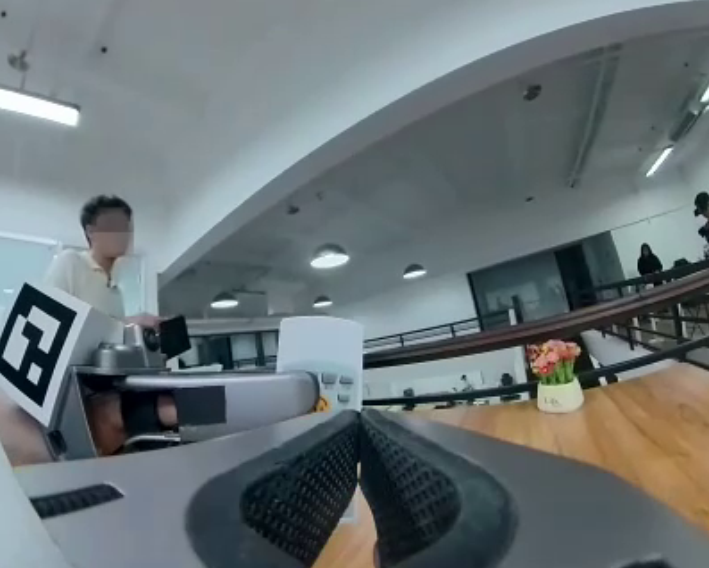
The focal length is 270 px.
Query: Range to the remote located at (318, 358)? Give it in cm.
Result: 18.4 centimetres
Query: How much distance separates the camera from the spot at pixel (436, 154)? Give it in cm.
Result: 390.2 centimetres
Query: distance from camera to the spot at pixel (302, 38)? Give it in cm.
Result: 192.7 centimetres
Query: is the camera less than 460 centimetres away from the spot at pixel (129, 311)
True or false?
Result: true
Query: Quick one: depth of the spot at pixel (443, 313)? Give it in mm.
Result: 6874 millimetres
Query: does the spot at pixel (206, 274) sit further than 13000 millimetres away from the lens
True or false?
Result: false
